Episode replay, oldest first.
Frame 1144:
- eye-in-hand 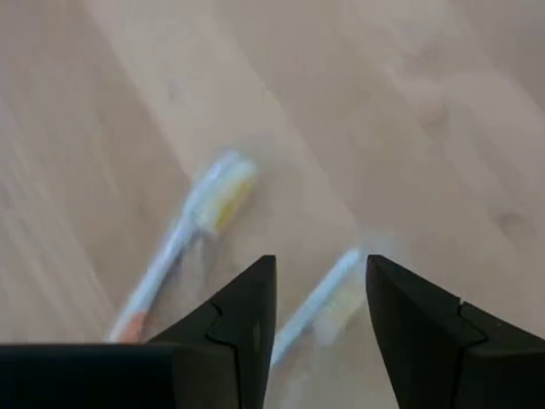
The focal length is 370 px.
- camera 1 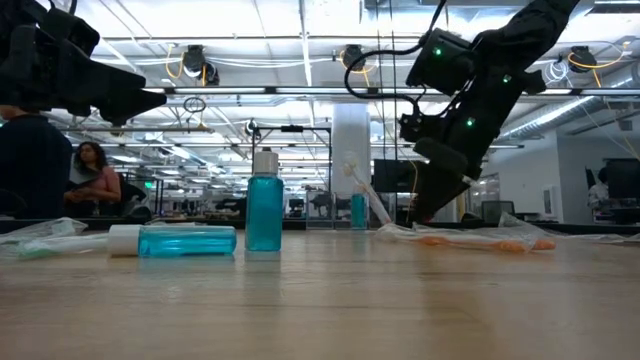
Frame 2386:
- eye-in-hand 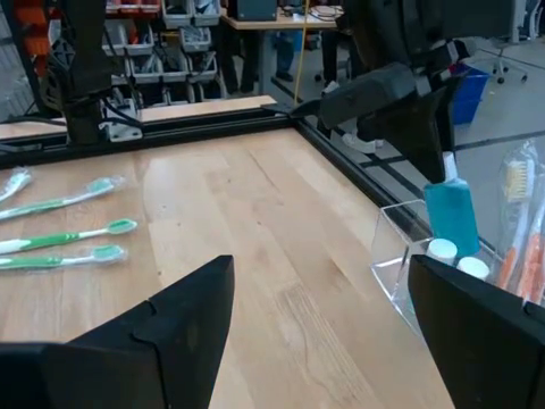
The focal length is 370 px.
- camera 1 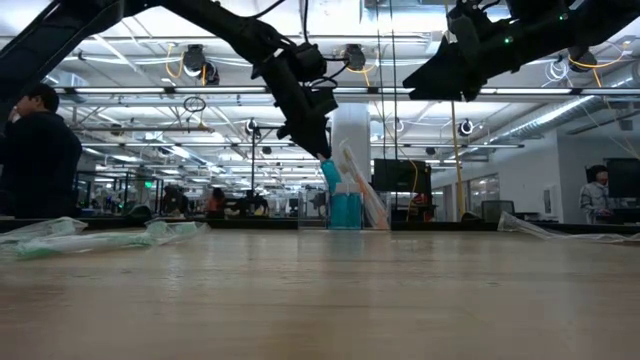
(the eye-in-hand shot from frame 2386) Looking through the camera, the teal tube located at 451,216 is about 29.5 centimetres away.
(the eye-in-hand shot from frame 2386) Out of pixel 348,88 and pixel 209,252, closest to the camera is pixel 348,88.
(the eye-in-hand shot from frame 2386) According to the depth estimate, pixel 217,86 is 226.5 centimetres from the camera.
